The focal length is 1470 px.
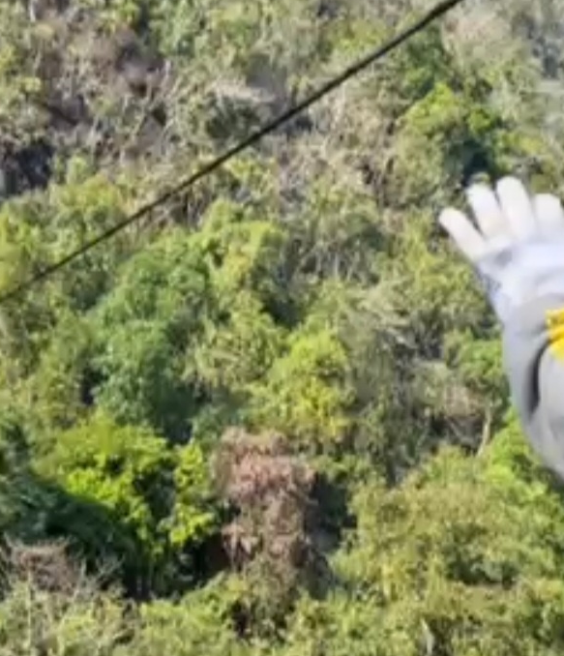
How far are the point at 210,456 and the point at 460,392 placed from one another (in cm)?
512

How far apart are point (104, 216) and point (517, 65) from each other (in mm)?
20066

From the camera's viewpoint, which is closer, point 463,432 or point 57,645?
point 57,645

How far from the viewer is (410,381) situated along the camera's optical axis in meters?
18.3

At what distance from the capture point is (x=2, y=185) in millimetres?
19494

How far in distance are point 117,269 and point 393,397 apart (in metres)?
3.61

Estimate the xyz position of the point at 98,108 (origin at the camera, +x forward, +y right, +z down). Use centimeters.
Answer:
(2078, -258, -307)

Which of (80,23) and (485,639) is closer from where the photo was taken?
(485,639)

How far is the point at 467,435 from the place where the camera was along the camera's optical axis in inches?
743

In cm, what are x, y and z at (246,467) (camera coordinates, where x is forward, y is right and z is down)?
(1439, -35, 138)

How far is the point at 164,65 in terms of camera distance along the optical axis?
22.0 metres

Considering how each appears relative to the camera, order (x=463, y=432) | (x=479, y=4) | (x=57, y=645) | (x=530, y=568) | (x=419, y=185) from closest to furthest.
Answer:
1. (x=57, y=645)
2. (x=530, y=568)
3. (x=463, y=432)
4. (x=419, y=185)
5. (x=479, y=4)

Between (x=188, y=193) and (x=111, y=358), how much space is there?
503cm

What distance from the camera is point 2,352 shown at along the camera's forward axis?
15.4 metres

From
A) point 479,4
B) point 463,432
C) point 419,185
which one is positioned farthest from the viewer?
point 479,4

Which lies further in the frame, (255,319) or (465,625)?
(255,319)

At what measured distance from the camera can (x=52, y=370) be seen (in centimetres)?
1477

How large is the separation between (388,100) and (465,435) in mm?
6903

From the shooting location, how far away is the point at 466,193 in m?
1.10

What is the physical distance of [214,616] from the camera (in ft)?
42.0

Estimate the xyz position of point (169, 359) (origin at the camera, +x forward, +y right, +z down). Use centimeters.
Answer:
(1510, -115, 32)

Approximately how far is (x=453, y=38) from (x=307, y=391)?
21542mm

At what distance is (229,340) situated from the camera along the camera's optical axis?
1570cm
